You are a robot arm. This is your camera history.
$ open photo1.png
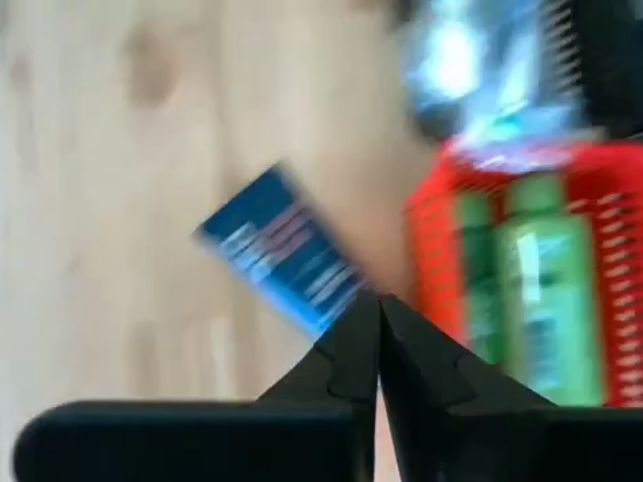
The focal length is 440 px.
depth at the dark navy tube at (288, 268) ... 7.1 inches
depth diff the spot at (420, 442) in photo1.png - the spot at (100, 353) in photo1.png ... -4.1 inches
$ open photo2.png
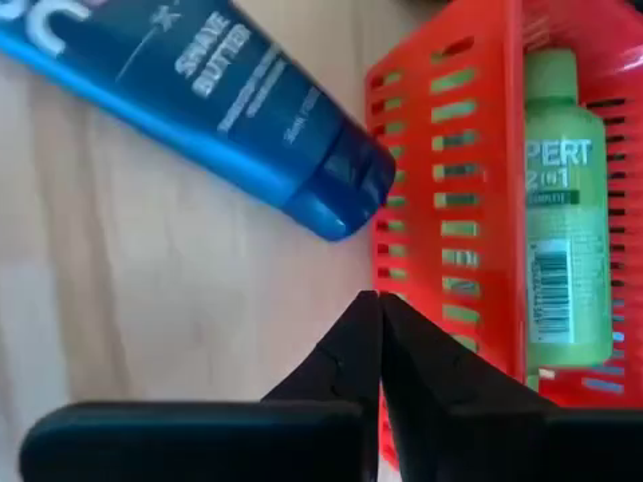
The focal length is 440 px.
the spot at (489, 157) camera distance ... 3.8 inches
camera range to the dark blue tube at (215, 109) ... 3.4 inches
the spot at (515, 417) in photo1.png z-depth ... 1.6 inches
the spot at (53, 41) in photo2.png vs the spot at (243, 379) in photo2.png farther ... The spot at (243, 379) in photo2.png
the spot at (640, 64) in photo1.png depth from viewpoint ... 7.8 inches
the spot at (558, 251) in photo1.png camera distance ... 7.0 inches
